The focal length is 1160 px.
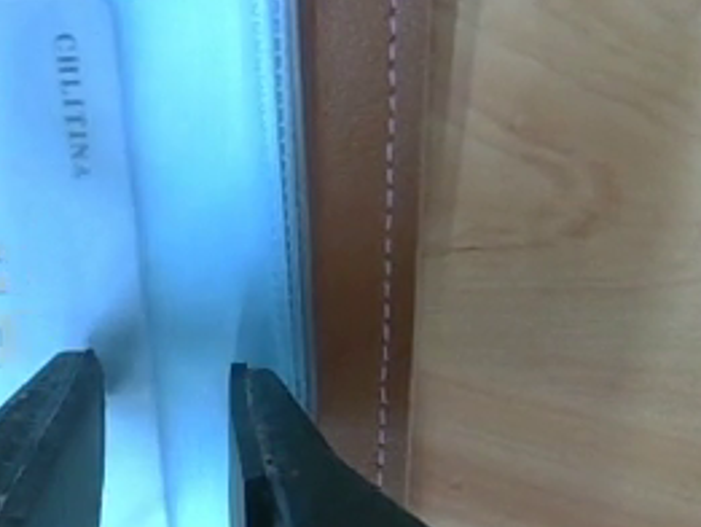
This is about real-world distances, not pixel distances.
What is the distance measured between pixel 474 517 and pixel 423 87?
57 mm

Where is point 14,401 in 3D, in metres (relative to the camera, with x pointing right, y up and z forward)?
(-0.037, -0.015, 0.123)

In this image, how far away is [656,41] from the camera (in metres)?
0.128

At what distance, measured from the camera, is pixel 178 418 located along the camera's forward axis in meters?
0.149

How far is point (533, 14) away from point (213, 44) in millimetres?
35

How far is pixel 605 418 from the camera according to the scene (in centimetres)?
14.4

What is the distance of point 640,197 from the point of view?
0.134 m

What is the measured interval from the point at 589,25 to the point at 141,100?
51 millimetres

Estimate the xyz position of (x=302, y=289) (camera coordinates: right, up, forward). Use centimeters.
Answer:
(-0.6, -0.3, 14.1)

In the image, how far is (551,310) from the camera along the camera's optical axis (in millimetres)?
141

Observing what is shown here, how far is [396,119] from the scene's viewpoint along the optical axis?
5.41 inches

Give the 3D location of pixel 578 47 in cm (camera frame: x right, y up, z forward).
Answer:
(2.4, 2.4, 13.0)

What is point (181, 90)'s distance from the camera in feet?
0.429

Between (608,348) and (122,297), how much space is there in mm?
59

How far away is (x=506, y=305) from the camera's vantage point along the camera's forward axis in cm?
14.2

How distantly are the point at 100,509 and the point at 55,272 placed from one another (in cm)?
3.5

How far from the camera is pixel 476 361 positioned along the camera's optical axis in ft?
0.478
